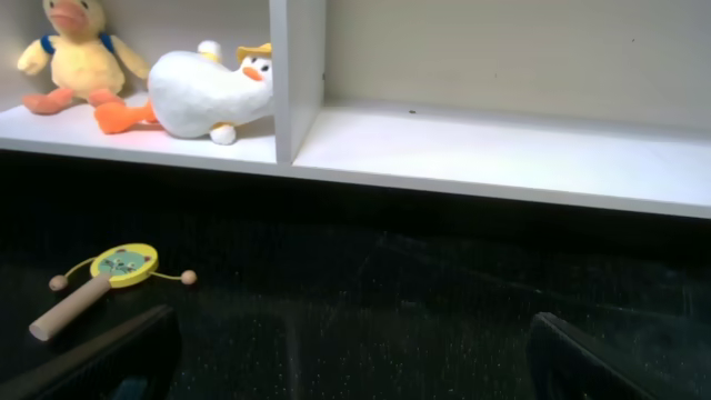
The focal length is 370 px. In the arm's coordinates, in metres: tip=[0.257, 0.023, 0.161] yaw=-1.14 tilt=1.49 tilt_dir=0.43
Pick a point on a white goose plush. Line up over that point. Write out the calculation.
White goose plush: at (211, 95)
Going straight down, the gripper lands: below the picture
Gap right in the picture ≈ -0.129 m
Gap up in the picture ≈ 0.252 m
Picture right, in the arm's axes = (cos(yaw), sin(yaw)) = (cos(-1.14), sin(-1.14)) = (0.418, -0.909)
Picture up, in the arm's axes = (-sin(yaw), cos(yaw)) = (0.909, 0.418)
Move = gap right · picture right + gap up · picture up = -0.129 · (0.418, -0.909) + 0.252 · (0.909, 0.418) = (0.175, 0.223) m
Goal = tip + move = (0.257, 0.023) + (0.175, 0.223) = (0.432, 0.246) m
Distance to move = √(0.175² + 0.223²) = 0.283 m
Already lined up (within 0.02 m)? 0.283 ≥ 0.02, so no
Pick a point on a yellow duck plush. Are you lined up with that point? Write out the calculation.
Yellow duck plush: at (77, 50)
Going straight down, the gripper lands: below the picture
Gap right in the picture ≈ -0.294 m
Gap up in the picture ≈ 0.330 m
Picture right, in the arm's axes = (cos(yaw), sin(yaw)) = (cos(-1.14), sin(-1.14)) = (0.418, -0.909)
Picture up, in the arm's axes = (-sin(yaw), cos(yaw)) = (0.909, 0.418)
Move = gap right · picture right + gap up · picture up = -0.294 · (0.418, -0.909) + 0.330 · (0.909, 0.418) = (0.177, 0.405) m
Goal = tip + move = (0.257, 0.023) + (0.177, 0.405) = (0.434, 0.428) m
Distance to move = √(0.177² + 0.405²) = 0.442 m
Lined up (within 0.02 m)? 0.442 ≥ 0.02, so no
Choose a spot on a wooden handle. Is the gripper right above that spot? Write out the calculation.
Wooden handle: at (106, 277)
Going straight down, the gripper lands: below the picture
Gap right in the picture ≈ -0.199 m
Gap up in the picture ≈ 0.143 m
Picture right, in the arm's axes = (cos(yaw), sin(yaw)) = (cos(-1.14), sin(-1.14)) = (0.418, -0.909)
Picture up, in the arm's axes = (-sin(yaw), cos(yaw)) = (0.909, 0.418)
Move = gap right · picture right + gap up · picture up = -0.199 · (0.418, -0.909) + 0.143 · (0.909, 0.418) = (0.047, 0.241) m
Goal = tip + move = (0.257, 0.023) + (0.047, 0.241) = (0.304, 0.264) m
Distance to move = √(0.047² + 0.241²) = 0.246 m
Lined up (within 0.02 m)? 0.246 ≥ 0.02, so no
